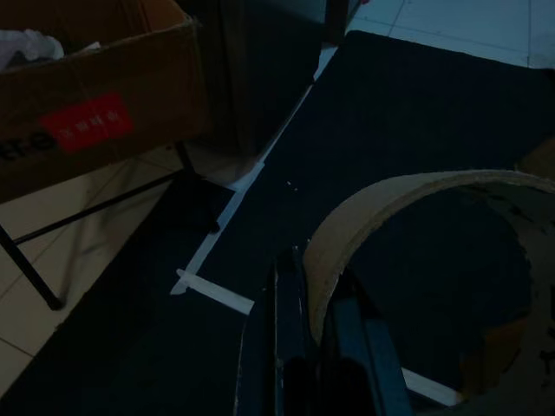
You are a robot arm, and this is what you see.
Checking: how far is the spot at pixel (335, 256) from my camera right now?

About 74 mm.

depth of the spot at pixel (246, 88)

About 826 mm.

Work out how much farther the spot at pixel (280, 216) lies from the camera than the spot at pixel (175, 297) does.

About 127 mm.

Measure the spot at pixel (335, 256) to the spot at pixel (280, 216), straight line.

About 861 mm.

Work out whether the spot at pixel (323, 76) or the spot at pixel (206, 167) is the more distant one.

The spot at pixel (323, 76).

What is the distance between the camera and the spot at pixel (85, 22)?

About 645 mm.

